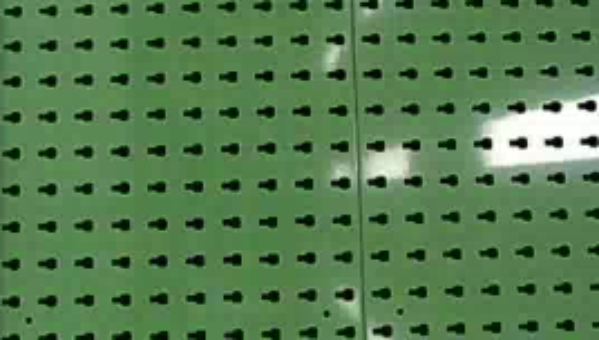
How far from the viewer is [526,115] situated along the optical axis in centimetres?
72.7

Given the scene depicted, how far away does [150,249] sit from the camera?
0.650 m

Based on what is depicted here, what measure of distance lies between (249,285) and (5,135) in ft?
1.323

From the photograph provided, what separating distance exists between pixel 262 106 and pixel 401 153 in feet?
0.673

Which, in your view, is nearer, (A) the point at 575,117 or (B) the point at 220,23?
(B) the point at 220,23

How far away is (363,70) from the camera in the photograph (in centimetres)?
69.8

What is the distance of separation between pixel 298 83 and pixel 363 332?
0.355m

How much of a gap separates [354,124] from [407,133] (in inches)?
3.00

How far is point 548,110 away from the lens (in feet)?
2.428

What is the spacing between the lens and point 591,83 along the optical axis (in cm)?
74.1

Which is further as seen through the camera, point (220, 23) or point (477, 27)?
point (477, 27)

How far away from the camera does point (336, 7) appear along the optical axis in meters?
0.710

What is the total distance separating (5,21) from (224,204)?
411 mm

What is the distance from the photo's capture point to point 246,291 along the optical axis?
0.665 meters

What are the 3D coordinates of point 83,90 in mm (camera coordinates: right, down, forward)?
(-305, -113, 647)

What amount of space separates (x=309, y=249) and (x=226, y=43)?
31.6 cm

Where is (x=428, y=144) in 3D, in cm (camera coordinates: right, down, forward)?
(17.7, -3.6, 70.8)

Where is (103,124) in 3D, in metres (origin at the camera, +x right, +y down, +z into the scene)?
(-0.275, -0.065, 0.648)

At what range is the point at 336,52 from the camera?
69.5cm

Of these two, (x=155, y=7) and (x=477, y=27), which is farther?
(x=477, y=27)

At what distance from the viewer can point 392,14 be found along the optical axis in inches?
27.84
